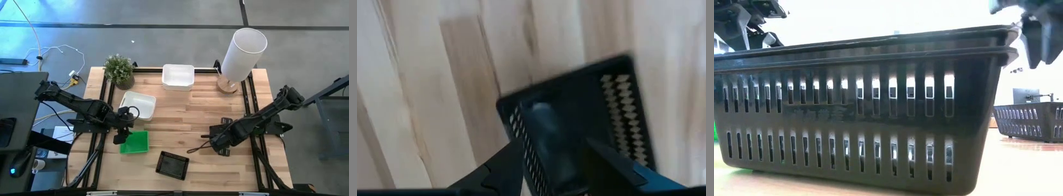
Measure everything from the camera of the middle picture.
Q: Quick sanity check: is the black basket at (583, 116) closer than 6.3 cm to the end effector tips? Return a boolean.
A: false
